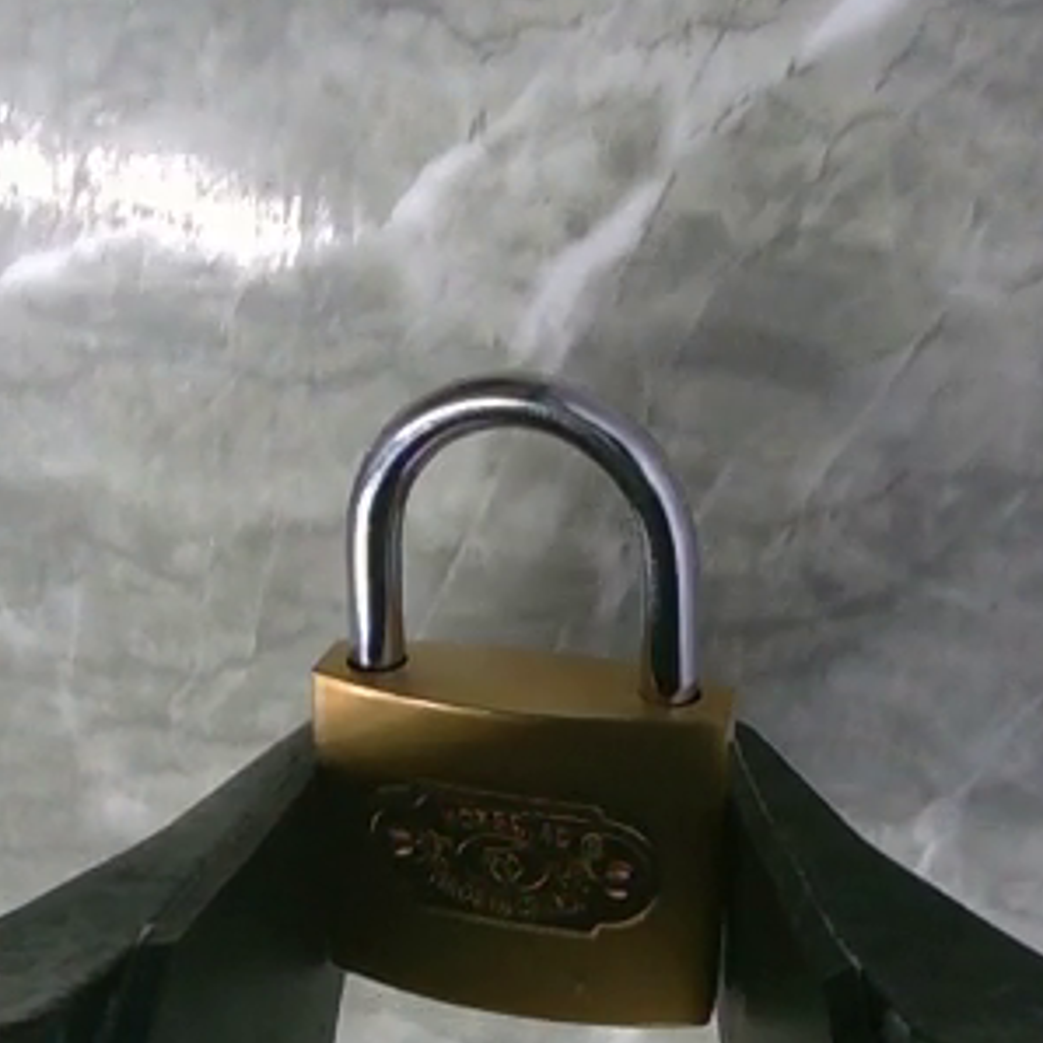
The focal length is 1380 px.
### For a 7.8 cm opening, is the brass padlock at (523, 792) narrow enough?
Yes.

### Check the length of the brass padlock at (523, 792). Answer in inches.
Somewhere around 2.3 in.

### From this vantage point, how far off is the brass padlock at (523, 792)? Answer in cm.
11.9 cm, roughly.

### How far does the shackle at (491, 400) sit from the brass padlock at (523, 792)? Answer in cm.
3.4 cm

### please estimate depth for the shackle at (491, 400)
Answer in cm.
Estimated at 11.2 cm.

